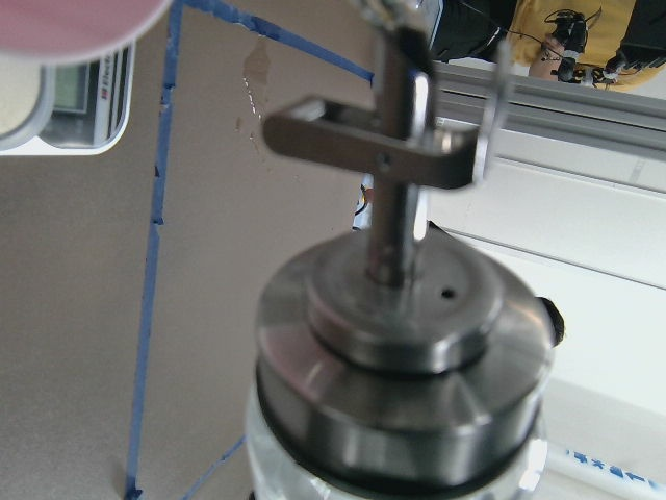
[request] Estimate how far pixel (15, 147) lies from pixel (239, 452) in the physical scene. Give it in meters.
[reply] It comes to 0.445 m.
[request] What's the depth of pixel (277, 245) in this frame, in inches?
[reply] 18.2 in.
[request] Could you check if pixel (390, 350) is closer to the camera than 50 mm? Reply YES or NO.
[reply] NO.
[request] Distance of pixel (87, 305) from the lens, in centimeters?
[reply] I'd say 25.8 cm.
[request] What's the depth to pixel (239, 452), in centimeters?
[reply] It's roughly 52.3 cm from the lens.
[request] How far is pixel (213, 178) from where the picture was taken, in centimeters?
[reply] Pixel (213, 178) sits about 33.3 cm away.
